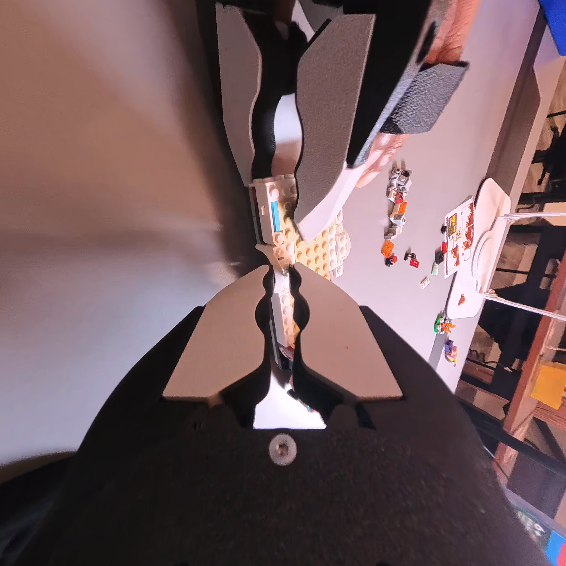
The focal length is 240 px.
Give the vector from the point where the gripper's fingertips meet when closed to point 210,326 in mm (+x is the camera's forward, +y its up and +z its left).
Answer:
(-59, -24, 26)

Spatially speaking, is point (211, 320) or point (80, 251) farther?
point (80, 251)

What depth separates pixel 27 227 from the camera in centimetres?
10.3

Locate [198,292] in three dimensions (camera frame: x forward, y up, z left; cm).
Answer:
(15.2, -0.6, 5.4)

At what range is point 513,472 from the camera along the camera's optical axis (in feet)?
5.622

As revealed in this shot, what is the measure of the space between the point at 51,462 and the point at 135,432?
0.418 ft

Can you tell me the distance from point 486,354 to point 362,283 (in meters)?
4.148

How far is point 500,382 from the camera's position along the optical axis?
4.217ft

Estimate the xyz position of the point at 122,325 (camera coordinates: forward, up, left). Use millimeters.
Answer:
(131, -24, 89)

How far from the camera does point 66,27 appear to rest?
0.319 ft

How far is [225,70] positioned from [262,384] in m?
0.133

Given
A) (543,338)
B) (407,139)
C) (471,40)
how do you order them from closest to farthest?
(407,139) → (471,40) → (543,338)

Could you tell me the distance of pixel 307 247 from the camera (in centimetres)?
15.0

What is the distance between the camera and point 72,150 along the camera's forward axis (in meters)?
0.106

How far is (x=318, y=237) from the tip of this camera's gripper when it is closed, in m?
0.032

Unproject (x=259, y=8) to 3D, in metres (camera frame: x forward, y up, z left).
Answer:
(0.093, 0.107, 0.009)

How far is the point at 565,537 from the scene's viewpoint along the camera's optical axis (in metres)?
0.344

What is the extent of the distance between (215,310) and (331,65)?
0.310 ft

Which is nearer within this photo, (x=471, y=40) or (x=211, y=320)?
(x=211, y=320)

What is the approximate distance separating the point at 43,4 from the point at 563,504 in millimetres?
5193

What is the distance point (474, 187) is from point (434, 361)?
28.2cm

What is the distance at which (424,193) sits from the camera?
0.276 metres

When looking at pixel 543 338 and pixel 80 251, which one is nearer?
pixel 80 251

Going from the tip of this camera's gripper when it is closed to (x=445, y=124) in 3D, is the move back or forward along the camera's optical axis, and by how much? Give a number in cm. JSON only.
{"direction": "forward", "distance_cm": 12.5}

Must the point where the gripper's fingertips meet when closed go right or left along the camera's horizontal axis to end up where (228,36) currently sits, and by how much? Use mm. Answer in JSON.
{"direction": "left", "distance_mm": 22}

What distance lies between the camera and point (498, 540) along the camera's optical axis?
39 millimetres

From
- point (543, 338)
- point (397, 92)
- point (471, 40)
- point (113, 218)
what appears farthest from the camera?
point (543, 338)
